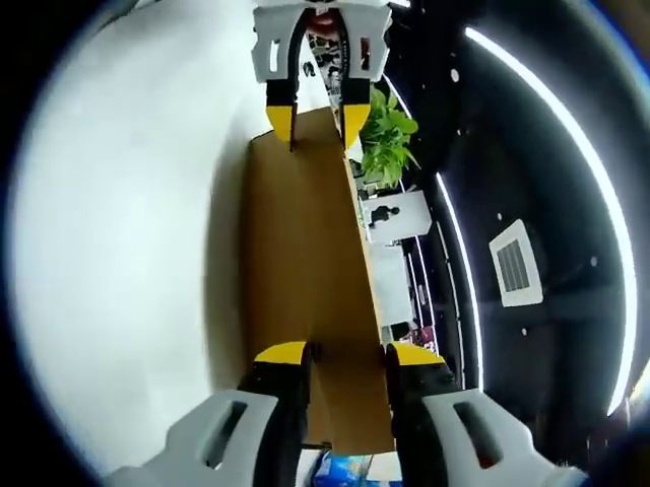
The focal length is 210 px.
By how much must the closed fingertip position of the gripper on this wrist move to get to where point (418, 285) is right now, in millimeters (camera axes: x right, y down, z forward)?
(1884, 862, 4765)

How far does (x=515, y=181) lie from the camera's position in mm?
1806

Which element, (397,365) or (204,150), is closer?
(397,365)

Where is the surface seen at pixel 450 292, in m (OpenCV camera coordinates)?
(2.615, 1.073, 4.552)

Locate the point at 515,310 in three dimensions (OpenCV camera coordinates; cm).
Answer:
(237.1, 85.9, 208.8)

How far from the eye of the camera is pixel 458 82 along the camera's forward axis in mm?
2123

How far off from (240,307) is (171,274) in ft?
0.22

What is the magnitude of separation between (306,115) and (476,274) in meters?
3.88

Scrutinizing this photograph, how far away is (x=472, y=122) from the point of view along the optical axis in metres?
2.26

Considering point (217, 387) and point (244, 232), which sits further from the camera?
point (244, 232)

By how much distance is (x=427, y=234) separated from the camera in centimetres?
475.8

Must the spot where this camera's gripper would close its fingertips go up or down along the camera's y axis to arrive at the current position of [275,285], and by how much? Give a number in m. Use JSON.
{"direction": "up", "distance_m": 0.030}

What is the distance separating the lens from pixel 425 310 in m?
4.80

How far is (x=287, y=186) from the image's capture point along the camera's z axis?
6.22 inches

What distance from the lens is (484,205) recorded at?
2.63m

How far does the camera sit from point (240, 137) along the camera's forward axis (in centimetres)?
18.4

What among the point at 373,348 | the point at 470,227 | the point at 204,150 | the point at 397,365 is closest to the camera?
the point at 397,365

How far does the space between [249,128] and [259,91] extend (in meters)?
0.10

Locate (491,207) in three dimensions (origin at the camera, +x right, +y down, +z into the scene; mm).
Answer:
(2150, -577, 2474)

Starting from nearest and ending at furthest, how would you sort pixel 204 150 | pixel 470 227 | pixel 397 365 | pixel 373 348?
pixel 397 365 → pixel 373 348 → pixel 204 150 → pixel 470 227

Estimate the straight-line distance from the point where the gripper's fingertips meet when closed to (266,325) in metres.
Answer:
0.06

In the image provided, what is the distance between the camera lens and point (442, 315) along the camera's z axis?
462.5 cm

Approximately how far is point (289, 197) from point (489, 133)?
3084 millimetres

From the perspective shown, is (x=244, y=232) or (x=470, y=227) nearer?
(x=244, y=232)

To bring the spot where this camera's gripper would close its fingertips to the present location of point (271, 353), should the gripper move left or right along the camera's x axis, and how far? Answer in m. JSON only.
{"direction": "left", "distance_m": 0.044}

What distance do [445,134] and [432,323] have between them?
4.25m
